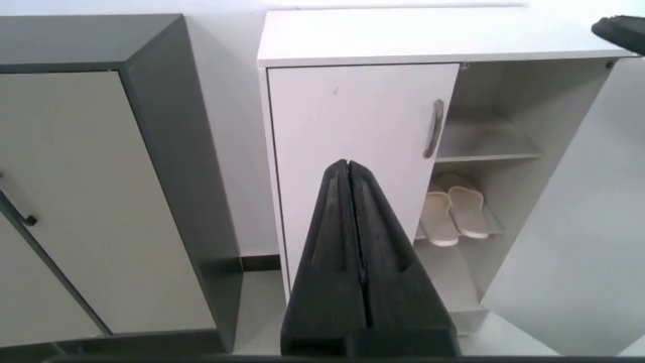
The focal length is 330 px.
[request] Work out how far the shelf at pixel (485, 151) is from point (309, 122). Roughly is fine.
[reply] About 14 inches
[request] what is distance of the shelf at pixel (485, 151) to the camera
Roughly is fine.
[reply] About 25 inches
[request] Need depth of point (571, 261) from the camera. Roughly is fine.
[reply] About 25 inches
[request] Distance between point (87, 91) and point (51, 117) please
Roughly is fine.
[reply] About 3 inches
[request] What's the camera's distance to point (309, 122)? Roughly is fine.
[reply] About 18 inches
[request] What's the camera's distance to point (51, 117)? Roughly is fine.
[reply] About 17 inches
